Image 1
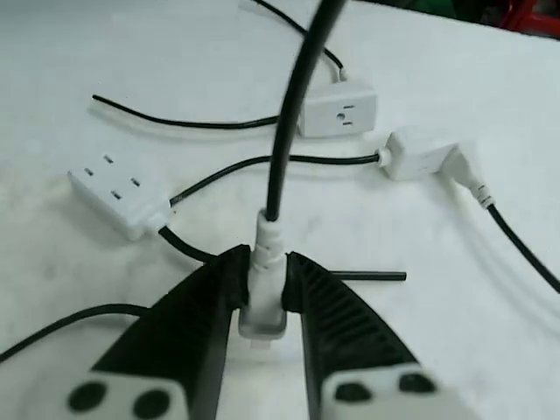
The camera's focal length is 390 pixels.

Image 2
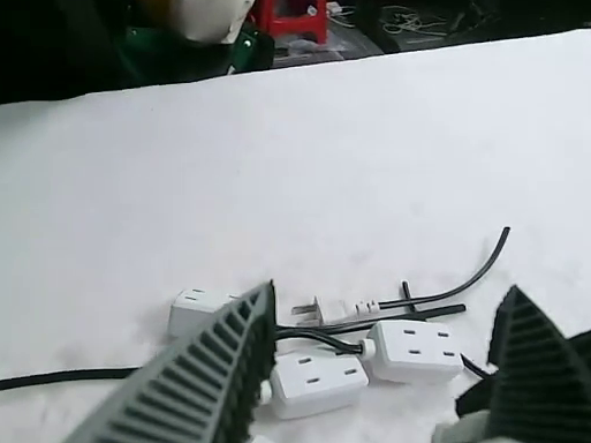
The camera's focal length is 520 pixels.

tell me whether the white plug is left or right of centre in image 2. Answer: Right
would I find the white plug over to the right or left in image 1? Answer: Left
